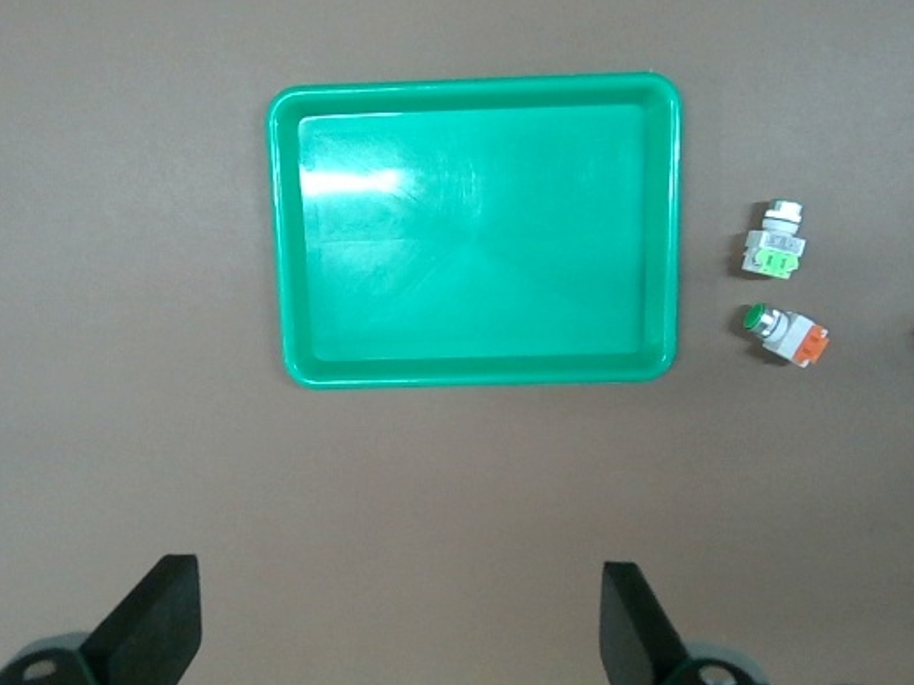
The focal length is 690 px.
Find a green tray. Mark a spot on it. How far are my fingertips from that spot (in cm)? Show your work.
Where the fingertips would meet: pixel (401, 602), depth: about 16.4 cm
Green tray: pixel (474, 92), depth: about 55.0 cm
Forward = object depth - fingertip depth = 55.0 - 16.4 = 38.6 cm
Right of the fingertips: about 3.5 cm
Down from the fingertips: about -26.5 cm
Straight-line distance = sqrt(forward^2 + right^2 + down^2) = sqrt(38.6^2 + 3.5^2 + (-26.5)^2) = 47.0 cm
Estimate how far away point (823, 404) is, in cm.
61.2
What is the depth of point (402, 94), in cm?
55.2
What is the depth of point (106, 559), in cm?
65.5
